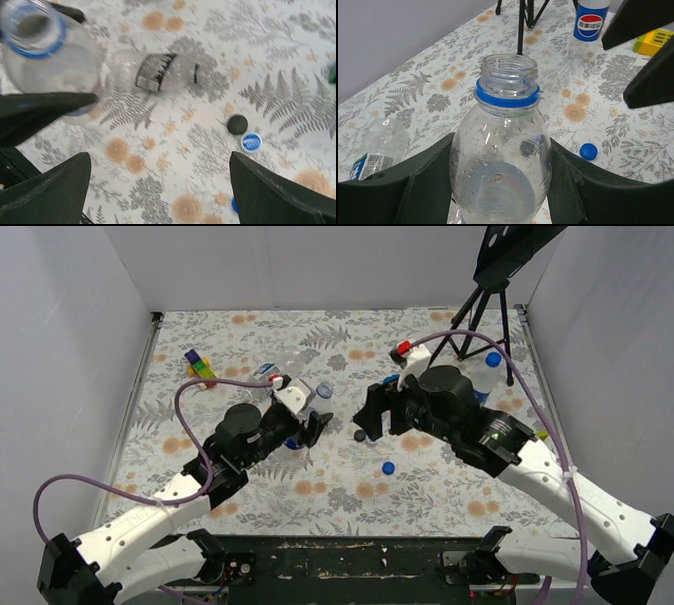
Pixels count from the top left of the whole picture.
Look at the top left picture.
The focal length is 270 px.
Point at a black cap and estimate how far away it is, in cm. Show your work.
Pixel: (237, 123)
Endpoints: (229, 132), (245, 117)
Size in the image = √((245 − 229)² + (132 − 117)²) = 22 px
Actual size ≈ 3.2 cm
Distance = focal length × actual size ÷ size in the image = 270 × 3.2 ÷ 22 = 39.3 cm
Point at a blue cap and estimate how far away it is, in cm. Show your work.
Pixel: (252, 142)
Endpoints: (241, 143), (261, 143)
Size in the image = 261 − 241 = 20 px
Actual size ≈ 2.8 cm
Distance = focal length × actual size ÷ size in the image = 270 × 2.8 ÷ 20 = 37.8 cm
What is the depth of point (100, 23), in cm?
51.3
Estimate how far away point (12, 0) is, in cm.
13.4
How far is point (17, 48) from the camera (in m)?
0.138
